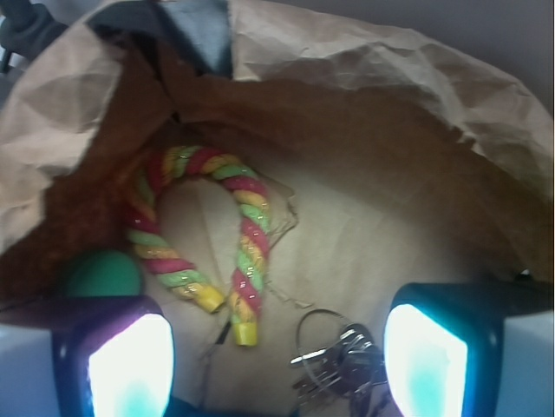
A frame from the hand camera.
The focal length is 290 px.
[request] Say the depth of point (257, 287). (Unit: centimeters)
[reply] I'd estimate 14.8 cm.
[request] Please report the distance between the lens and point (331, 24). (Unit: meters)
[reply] I'd say 0.089 m.
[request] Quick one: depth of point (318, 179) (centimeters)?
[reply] Somewhere near 17.8 cm.
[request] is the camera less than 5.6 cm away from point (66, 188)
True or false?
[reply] false
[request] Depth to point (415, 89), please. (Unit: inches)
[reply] Roughly 3.6 in.
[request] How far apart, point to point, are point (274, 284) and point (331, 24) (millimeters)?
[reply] Roughly 131 mm in a straight line.
